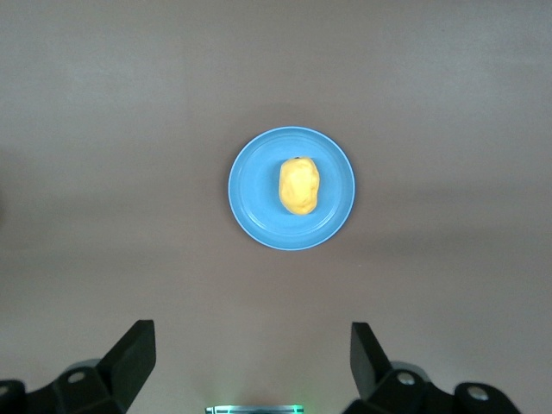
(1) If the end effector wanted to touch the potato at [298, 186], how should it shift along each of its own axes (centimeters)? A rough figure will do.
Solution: right: 4 centimeters; up: 5 centimeters; forward: 33 centimeters
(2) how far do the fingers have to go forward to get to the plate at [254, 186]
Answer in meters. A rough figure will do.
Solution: 0.38 meters
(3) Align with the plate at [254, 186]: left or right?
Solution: left
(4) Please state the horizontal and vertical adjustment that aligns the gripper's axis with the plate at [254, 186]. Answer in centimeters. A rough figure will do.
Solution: left: 2 centimeters; up: 5 centimeters
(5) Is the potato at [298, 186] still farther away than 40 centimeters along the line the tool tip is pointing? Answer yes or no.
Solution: no
